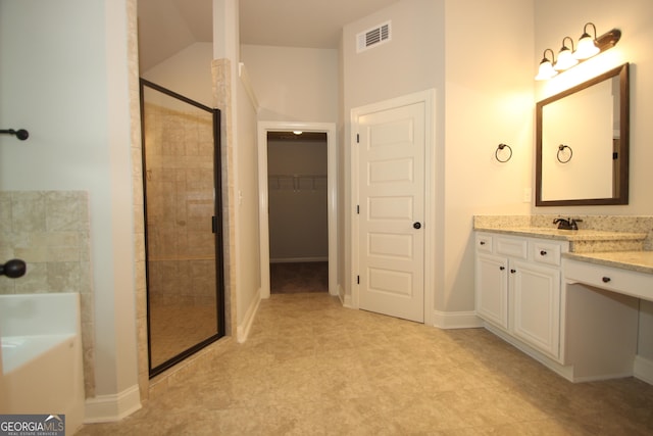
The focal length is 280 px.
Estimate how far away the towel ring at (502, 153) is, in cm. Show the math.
Edge pixels: (503, 143), (503, 163)
Real size ≈ 18.7 cm
Size in pixels = 163 - 143 = 20 px
Distance from the camera = focal length · real size / size in pixels = 280 · 18.7 / 20 = 261.8 cm
